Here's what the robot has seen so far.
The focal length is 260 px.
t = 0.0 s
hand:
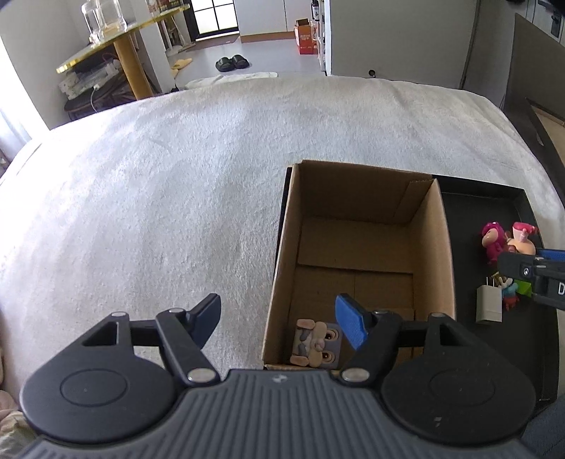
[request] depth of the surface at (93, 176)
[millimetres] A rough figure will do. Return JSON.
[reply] {"estimate_mm": 474}
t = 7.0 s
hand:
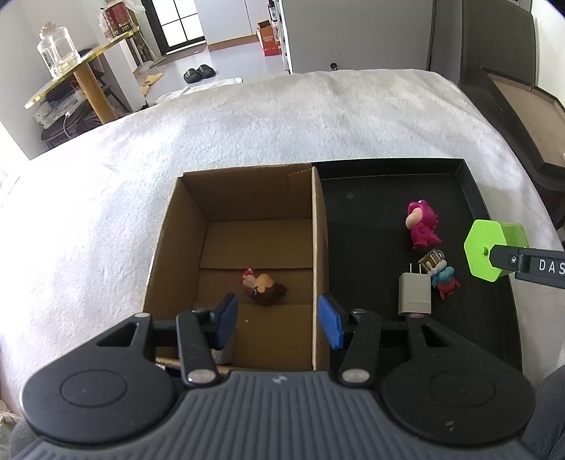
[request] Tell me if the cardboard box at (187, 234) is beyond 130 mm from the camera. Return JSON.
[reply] {"estimate": true}
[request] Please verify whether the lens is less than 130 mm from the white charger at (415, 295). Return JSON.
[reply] {"estimate": false}
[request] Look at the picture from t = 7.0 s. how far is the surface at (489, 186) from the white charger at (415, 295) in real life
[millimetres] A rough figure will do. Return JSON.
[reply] {"estimate_mm": 259}
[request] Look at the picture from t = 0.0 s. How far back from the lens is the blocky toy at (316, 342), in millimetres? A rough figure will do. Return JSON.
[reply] {"estimate_mm": 218}
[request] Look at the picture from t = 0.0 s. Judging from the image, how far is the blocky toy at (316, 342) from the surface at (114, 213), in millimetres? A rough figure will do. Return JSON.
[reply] {"estimate_mm": 391}
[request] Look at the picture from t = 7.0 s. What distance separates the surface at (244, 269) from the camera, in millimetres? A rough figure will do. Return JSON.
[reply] {"estimate_mm": 306}
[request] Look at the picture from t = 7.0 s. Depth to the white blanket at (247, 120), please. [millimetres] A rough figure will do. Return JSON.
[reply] {"estimate_mm": 505}
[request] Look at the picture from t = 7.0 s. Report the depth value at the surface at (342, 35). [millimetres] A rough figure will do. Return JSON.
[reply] {"estimate_mm": 1146}
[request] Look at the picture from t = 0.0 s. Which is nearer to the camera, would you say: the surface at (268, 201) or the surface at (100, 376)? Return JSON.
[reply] {"estimate": "surface at (100, 376)"}
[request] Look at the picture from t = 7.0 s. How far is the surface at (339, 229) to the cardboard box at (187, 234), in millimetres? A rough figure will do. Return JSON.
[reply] {"estimate_mm": 183}
